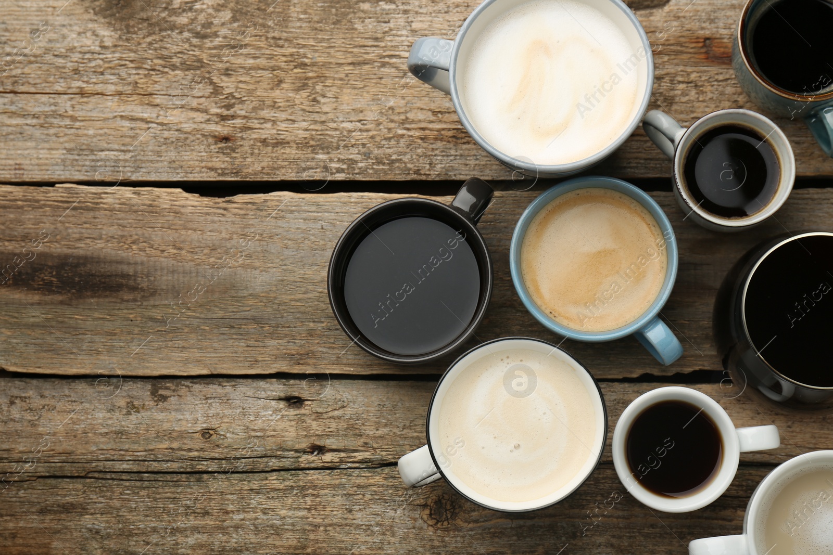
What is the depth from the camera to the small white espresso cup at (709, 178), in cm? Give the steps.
Opposite edges: (648, 138), (786, 138)
True size across the view ~ 7.8 cm
Size in the image = 786 - 648 = 138 px
Focal length ~ 1320 px
Depth = focal length * true size / size in the image = 1320 * 7.8 / 138 = 74.6 cm
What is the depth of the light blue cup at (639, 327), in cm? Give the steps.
Opposite edges: (596, 176), (596, 342)
True size across the view ~ 9.4 cm
Size in the image = 342 - 176 = 166 px
Depth = focal length * true size / size in the image = 1320 * 9.4 / 166 = 74.7 cm
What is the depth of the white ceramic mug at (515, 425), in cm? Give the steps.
Opposite edges: (402, 456), (601, 455)
True size across the view ~ 11.3 cm
Size in the image = sqrt((601 - 402)**2 + (456 - 455)**2) = 199 px
Depth = focal length * true size / size in the image = 1320 * 11.3 / 199 = 75.0 cm
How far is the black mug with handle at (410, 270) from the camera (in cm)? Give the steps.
Opposite edges: (410, 198), (410, 363)
True size across the view ~ 9.8 cm
Size in the image = 363 - 198 = 165 px
Depth = focal length * true size / size in the image = 1320 * 9.8 / 165 = 78.4 cm
